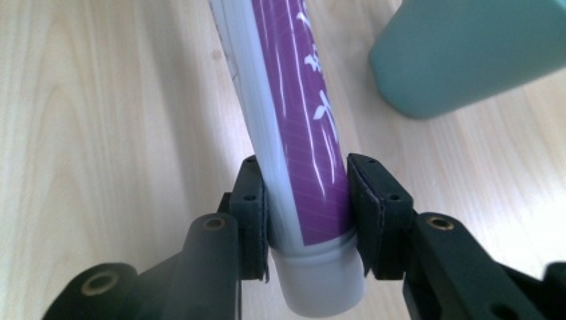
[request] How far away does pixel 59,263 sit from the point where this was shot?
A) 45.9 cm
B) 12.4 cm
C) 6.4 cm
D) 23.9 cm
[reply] B) 12.4 cm
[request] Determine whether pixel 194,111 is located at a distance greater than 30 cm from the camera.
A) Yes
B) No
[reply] B) No
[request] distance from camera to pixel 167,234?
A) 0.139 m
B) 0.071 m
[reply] A) 0.139 m
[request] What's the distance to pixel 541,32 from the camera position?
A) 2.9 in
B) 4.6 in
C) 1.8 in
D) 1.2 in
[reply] B) 4.6 in
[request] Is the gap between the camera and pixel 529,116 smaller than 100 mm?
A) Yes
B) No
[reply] B) No
